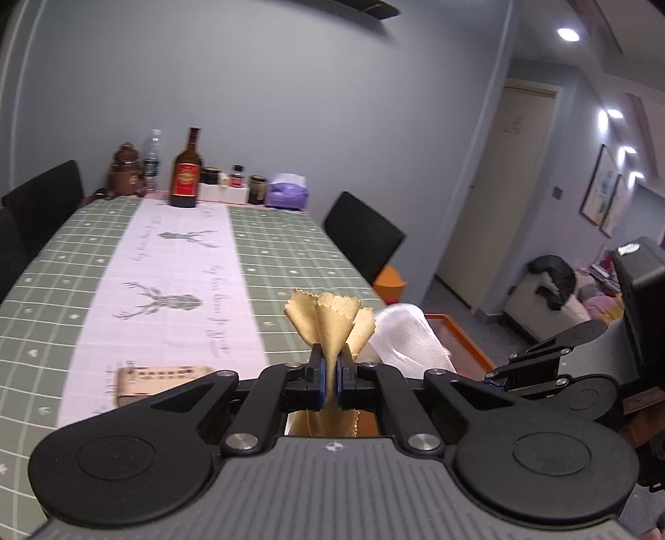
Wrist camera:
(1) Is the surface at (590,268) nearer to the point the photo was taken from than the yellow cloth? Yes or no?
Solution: No.
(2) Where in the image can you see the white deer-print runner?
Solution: (166,291)
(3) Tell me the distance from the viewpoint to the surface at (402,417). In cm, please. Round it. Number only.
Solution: 7
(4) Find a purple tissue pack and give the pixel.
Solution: (287,193)
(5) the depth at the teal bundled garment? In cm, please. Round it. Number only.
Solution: Not in the image.
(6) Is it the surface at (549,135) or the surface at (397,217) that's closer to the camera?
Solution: surface at (397,217)
